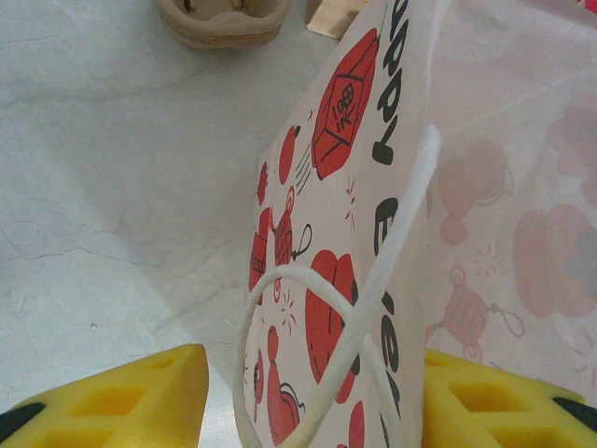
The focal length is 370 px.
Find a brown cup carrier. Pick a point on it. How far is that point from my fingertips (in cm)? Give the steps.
Where the fingertips would meet: pixel (296, 363), depth ≈ 9.3 cm
Brown cup carrier: pixel (203, 23), depth ≈ 26.2 cm
Forward = object depth − fingertip depth = 26.2 − 9.3 = 16.9 cm
Right of the fingertips ≈ -6.5 cm
Down from the fingertips ≈ -18.0 cm
Distance = √(forward² + right² + down²) = √(16.9² + (-6.5)² + (-18.0)²) = 25.5 cm
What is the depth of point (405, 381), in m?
0.08
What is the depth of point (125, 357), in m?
0.28
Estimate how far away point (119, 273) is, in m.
0.28
